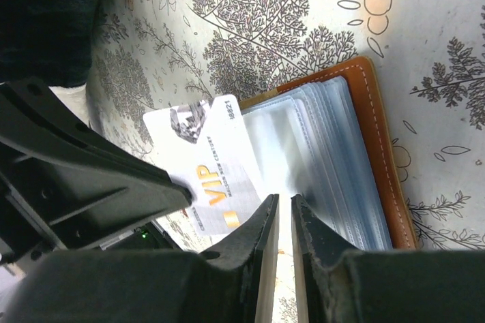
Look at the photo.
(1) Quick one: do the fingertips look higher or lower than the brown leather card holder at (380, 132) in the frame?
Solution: lower
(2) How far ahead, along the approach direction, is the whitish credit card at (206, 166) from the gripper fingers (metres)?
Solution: approx. 0.022 m
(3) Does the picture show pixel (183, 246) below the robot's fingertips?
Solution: yes
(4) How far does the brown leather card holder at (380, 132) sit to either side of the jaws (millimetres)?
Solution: right 37 mm
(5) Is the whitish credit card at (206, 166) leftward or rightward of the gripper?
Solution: left
